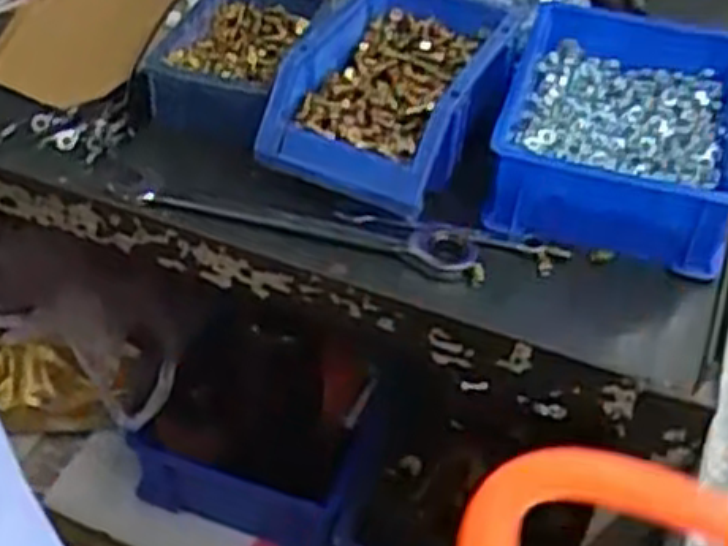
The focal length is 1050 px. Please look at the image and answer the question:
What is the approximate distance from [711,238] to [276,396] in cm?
39.0

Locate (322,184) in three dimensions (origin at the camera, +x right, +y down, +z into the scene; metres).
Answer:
(-0.026, -0.056, 0.657)

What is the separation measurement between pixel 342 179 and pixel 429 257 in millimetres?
74

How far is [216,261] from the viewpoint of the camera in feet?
2.086

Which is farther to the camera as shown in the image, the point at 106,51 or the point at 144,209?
the point at 106,51

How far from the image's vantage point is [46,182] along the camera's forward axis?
66.2cm

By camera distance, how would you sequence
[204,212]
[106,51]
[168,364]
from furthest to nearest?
[106,51] > [168,364] > [204,212]

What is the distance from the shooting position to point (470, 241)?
2.119ft

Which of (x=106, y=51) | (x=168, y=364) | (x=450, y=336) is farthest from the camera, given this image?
(x=106, y=51)

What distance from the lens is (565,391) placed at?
0.591 meters

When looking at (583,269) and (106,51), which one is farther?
(106,51)

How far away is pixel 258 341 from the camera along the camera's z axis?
831 mm

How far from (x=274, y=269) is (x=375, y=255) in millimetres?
64

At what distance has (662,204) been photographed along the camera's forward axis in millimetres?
614

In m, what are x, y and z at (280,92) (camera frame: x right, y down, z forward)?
(-0.054, -0.117, 0.674)

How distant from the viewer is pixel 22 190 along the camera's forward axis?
26.41 inches

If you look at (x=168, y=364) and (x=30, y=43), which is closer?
(x=168, y=364)

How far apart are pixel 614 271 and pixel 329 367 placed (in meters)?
0.270

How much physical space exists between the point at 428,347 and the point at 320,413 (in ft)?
0.901

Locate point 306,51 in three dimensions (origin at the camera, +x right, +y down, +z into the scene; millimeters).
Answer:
(-37, -140, 661)

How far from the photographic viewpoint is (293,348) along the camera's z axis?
32.51 inches

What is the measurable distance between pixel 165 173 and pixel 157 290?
7.43 inches

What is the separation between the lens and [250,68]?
74.0cm
